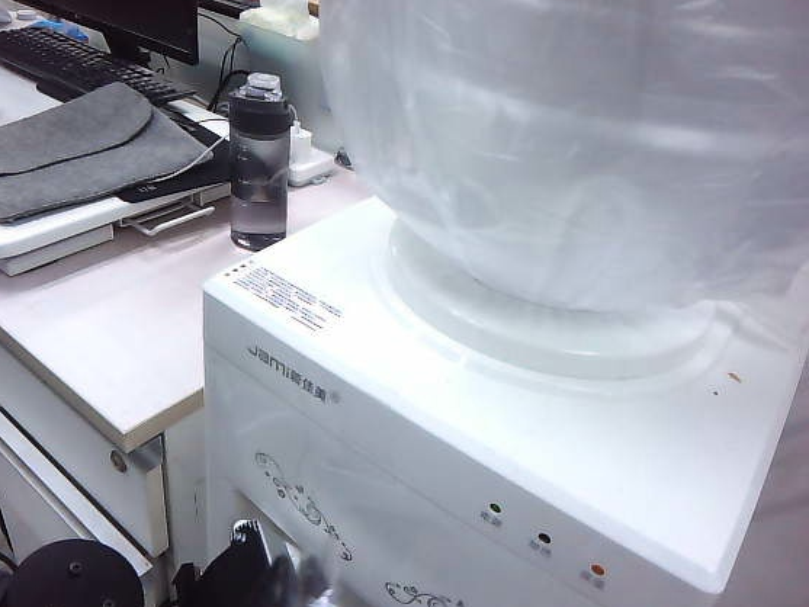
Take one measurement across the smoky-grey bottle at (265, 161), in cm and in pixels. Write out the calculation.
True size ≈ 7.0 cm
Edges: (230, 161), (289, 161)
Size in the image = 289 − 230 = 59 px
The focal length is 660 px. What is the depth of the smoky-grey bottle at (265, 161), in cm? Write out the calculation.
Distance from the camera = focal length × true size ÷ size in the image = 660 × 7.0 ÷ 59 = 78.3 cm
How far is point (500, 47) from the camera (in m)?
0.24
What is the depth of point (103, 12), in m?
1.05
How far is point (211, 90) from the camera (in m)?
1.14
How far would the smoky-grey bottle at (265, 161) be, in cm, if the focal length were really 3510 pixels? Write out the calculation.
Distance from the camera = focal length × true size ÷ size in the image = 3510 × 7.0 ÷ 59 = 416.4 cm
